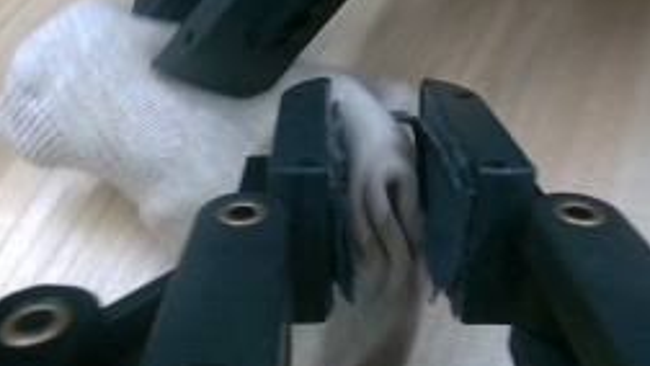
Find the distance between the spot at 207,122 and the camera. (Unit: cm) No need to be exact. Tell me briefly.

Looks like 11 centimetres.

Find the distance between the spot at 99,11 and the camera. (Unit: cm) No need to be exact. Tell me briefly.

Looks like 11 centimetres.

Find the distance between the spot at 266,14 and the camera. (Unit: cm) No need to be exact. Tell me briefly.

Looks like 11 centimetres.

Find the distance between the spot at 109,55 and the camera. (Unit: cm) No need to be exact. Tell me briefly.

Looks like 11 centimetres.

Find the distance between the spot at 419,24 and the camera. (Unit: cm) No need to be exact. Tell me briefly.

Looks like 16 centimetres.

